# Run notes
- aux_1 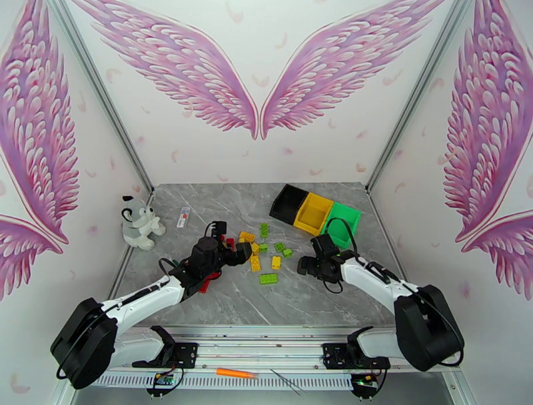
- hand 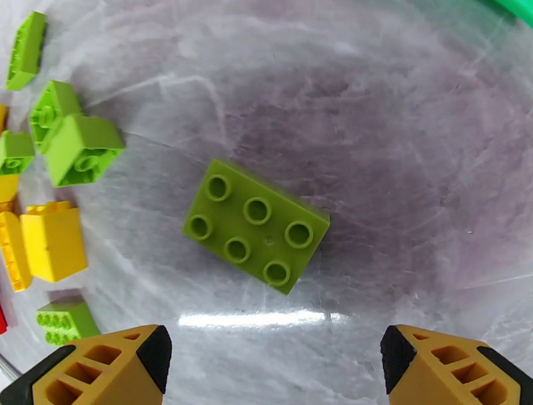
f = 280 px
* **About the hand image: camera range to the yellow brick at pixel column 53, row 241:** 11.6 centimeters
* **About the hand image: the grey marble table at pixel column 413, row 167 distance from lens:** 10.4 centimeters
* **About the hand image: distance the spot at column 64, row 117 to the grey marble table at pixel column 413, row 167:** 16.9 centimeters
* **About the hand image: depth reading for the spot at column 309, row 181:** 11.2 centimeters
